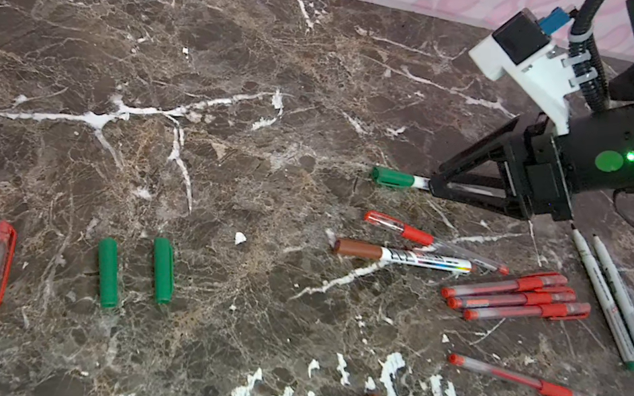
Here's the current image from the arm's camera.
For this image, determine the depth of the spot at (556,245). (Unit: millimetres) about 547 mm
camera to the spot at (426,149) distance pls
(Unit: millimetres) about 510 mm
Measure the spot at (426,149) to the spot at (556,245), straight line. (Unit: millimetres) about 162 mm
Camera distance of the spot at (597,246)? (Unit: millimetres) about 571 mm
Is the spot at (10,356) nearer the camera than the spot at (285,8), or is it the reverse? the spot at (10,356)
